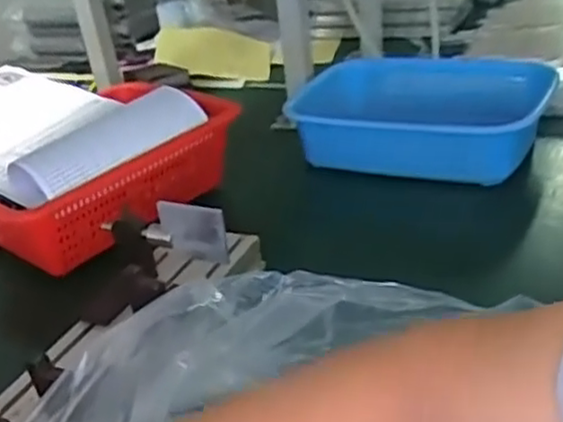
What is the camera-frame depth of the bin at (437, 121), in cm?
80.1
